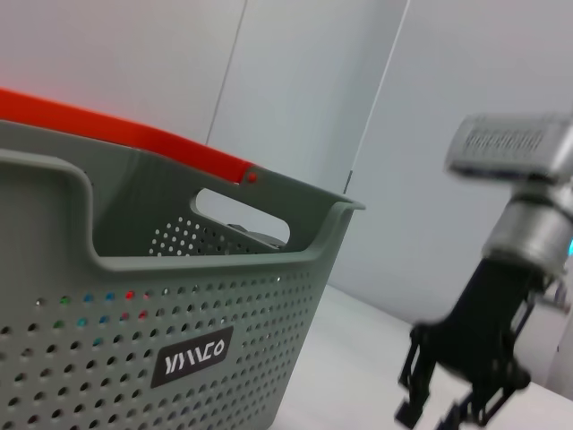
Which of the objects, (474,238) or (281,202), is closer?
(281,202)

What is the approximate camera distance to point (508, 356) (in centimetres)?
36.3

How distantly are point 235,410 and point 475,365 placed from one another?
6.33 inches

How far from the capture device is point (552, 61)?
0.812 m

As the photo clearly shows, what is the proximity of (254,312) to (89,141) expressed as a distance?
253mm

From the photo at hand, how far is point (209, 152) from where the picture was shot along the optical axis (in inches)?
20.36

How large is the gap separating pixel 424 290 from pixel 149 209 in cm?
53.6

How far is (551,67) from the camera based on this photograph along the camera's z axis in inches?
32.01

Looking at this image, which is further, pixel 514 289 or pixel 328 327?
pixel 328 327

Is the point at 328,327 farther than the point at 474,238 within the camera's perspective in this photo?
No

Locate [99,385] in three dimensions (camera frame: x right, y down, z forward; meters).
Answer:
(-0.078, 0.072, 0.238)

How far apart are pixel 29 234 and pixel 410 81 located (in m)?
0.813

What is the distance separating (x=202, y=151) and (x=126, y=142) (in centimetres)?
7.2

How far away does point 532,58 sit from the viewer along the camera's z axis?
2.703ft

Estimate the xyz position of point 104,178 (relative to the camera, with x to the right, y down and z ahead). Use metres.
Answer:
(-0.163, -0.037, 0.506)

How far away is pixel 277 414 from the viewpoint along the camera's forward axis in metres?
0.468

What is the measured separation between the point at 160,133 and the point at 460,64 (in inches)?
21.58

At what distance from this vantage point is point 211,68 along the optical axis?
23.27 inches

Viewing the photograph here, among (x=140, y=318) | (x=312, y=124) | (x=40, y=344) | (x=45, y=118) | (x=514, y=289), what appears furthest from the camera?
(x=312, y=124)

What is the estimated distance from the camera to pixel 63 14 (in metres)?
0.440

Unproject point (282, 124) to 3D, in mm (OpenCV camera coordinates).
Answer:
(2, -126, 733)

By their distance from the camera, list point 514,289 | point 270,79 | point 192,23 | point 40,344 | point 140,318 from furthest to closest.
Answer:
point 270,79 > point 192,23 > point 514,289 > point 140,318 > point 40,344

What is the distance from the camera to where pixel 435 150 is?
0.890 m
